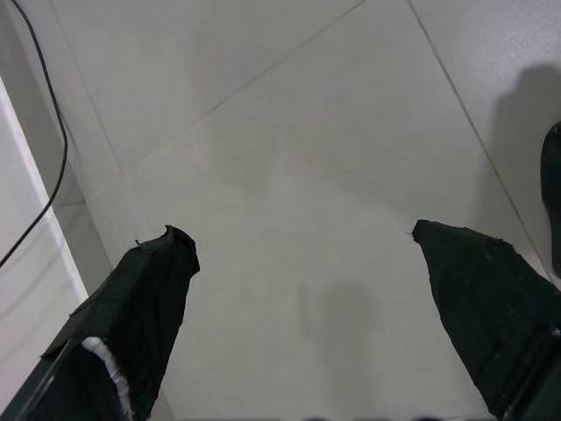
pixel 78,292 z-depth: 26.0in
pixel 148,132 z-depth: 25.0in
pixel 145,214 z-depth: 25.6in
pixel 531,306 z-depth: 2.5in
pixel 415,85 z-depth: 18.1in
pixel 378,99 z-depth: 18.8in
